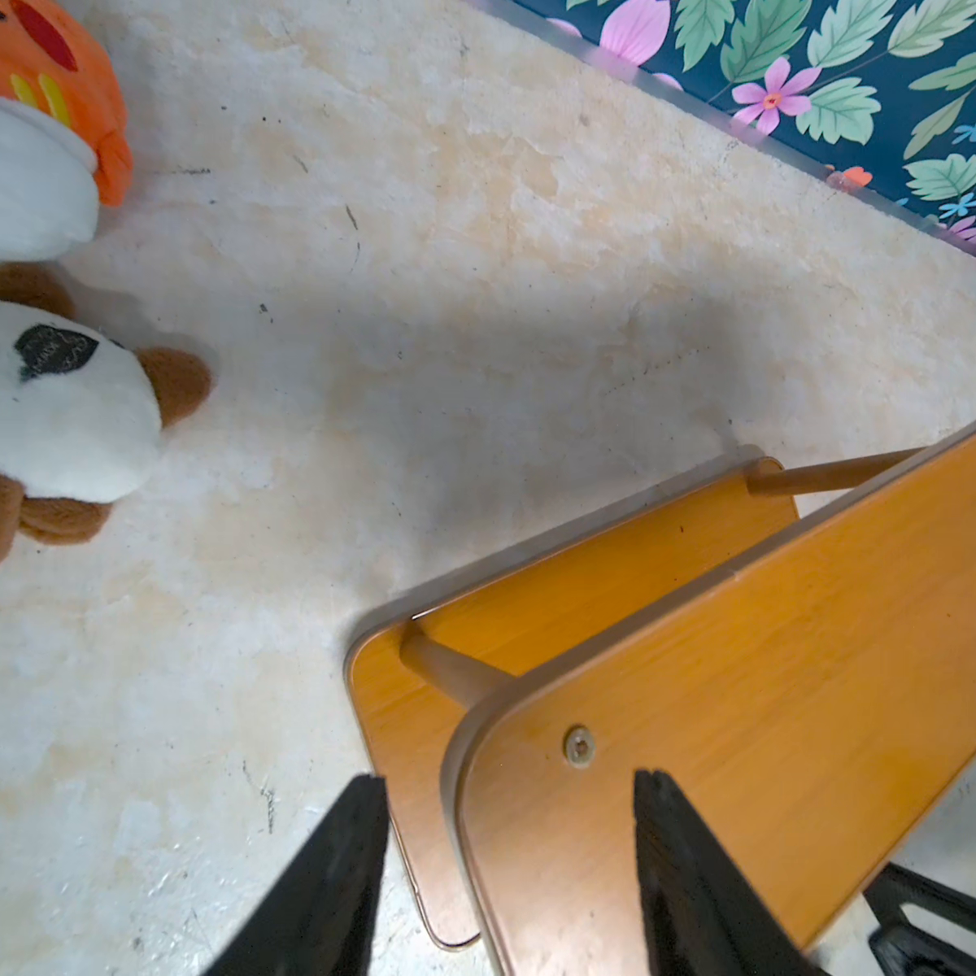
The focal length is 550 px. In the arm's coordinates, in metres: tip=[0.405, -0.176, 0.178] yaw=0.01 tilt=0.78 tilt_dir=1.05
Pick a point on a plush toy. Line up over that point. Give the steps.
Plush toy: at (16, 411)
Spot straight below the gripper: (482, 772)
Error right in the image ≈ -0.113 m
Error up in the image ≈ 0.087 m
Image right, in the arm's axes = (cos(yaw), sin(yaw)) = (cos(0.01), sin(0.01)) = (1.000, 0.010)
Image up, in the arm's axes = (-sin(yaw), cos(yaw)) = (-0.010, 1.000)
Move = error right × image right + error up × image up = -0.113 × (1.000, 0.010) + 0.087 × (-0.010, 1.000) = (-0.114, 0.086) m
Target = tip + move = (0.405, -0.176) + (-0.114, 0.086) = (0.291, -0.090) m
Distance to move = √((-0.114)² + 0.086²) = 0.143 m
Lined up already (within 0.02 m)? 0.143 ≥ 0.02, so no
